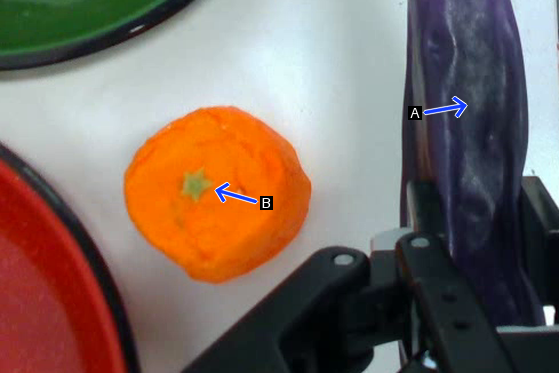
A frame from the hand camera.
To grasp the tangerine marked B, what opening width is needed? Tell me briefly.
Maybe 2.4in.
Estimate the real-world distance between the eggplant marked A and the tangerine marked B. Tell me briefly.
About 3.4in, straight-line.
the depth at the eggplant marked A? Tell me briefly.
Estimated at 7.2in.
